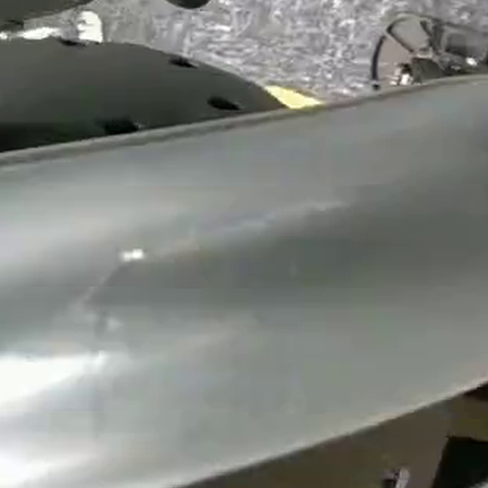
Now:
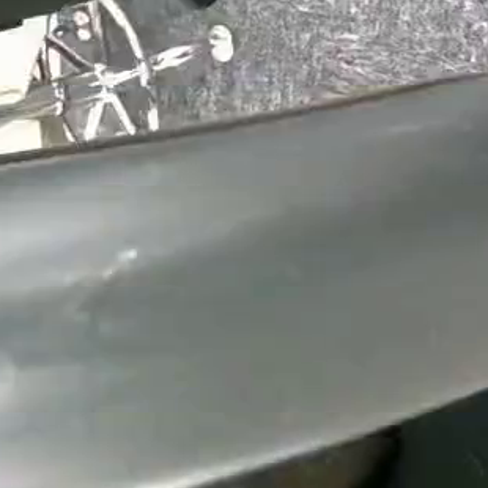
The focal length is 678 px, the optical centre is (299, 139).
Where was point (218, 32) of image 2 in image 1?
[86, 17]
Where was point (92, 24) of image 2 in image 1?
out of view
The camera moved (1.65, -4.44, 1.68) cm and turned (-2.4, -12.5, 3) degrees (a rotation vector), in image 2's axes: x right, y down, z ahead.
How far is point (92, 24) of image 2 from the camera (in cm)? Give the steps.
In image 1: out of view, so can't triangulate
Estimated depth ≈ 97.0 cm
